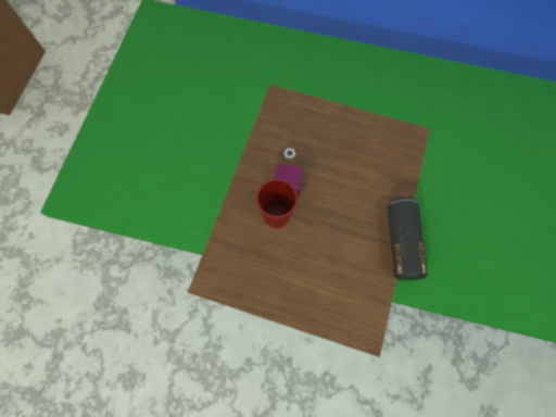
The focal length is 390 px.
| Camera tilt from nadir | 20 deg |
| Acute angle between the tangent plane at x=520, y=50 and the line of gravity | 0 deg |
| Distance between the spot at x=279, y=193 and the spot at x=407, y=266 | 0.239 m |
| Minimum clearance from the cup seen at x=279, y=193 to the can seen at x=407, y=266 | 0.166 m |
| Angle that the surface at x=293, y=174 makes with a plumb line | 90 deg |
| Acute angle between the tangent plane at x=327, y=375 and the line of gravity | 90 deg |
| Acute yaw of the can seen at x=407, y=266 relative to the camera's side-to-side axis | 90 deg |
